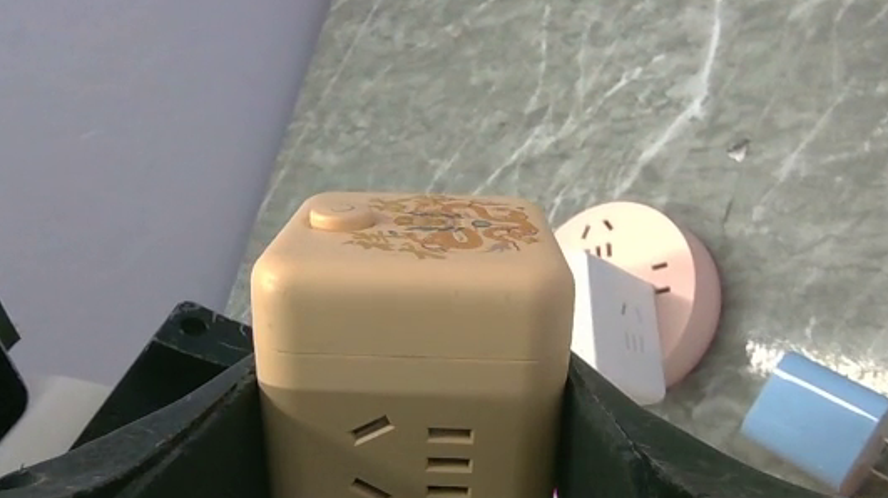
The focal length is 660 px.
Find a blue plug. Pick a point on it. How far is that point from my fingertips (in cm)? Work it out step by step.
Where the fingertips would meet: pixel (413, 363), depth ≈ 14.9 cm
Blue plug: pixel (820, 420), depth ≈ 25.4 cm
Ahead = object depth − fingertip depth = 25.4 − 14.9 = 10.5 cm
Right of the fingertips ≈ 15.4 cm
Down from the fingertips ≈ 3.5 cm
Total distance = √(ahead² + right² + down²) = √(10.5² + 15.4² + 3.5²) = 19.0 cm
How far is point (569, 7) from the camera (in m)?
0.454
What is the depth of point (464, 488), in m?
0.120
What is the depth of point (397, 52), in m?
0.597
